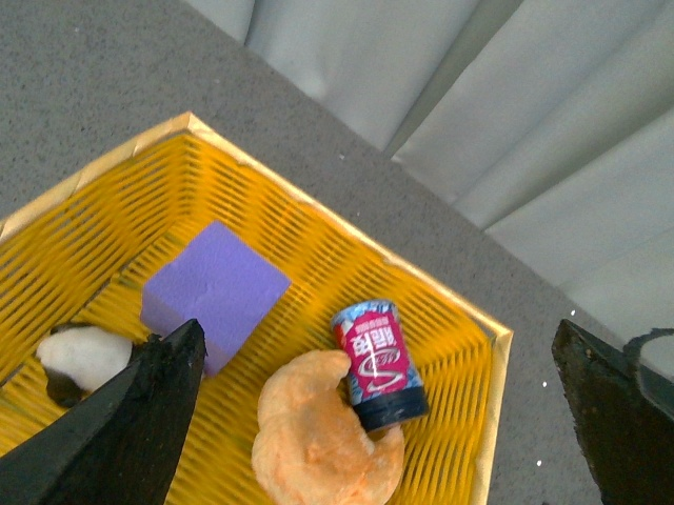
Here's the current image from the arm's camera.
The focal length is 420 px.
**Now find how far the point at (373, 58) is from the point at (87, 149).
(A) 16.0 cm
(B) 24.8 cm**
B

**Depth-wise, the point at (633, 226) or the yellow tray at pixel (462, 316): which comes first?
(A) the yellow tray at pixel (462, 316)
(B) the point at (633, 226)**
A

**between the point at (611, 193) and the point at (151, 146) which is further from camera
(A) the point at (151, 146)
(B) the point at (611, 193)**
B

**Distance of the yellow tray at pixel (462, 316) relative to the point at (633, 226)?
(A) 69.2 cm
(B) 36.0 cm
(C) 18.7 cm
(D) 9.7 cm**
C

